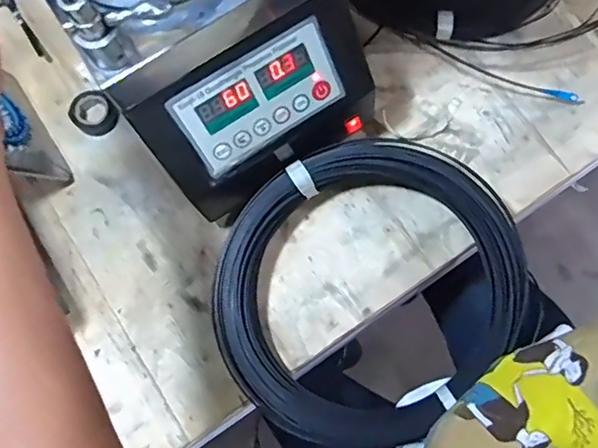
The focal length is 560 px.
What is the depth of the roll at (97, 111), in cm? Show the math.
Endpoints: (76, 96), (111, 131)
Physical span ≈ 5.9 cm
Span in the image = sqrt((111 - 76)^2 + (131 - 96)^2) = 49 px
Depth = focal length * physical span / span in the image = 560 * 5.9 / 49 = 67.4 cm
